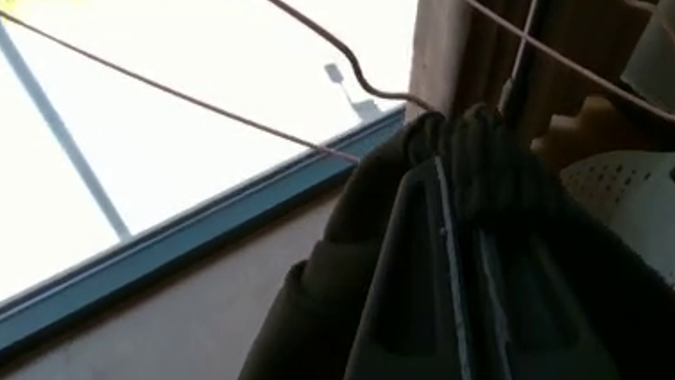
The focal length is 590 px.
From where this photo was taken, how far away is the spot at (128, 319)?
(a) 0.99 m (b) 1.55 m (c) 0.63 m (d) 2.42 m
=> b
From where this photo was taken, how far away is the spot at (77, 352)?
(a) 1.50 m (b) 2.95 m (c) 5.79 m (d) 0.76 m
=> a
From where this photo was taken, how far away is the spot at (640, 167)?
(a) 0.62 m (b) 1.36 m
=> b
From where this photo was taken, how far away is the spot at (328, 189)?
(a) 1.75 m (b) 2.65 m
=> a
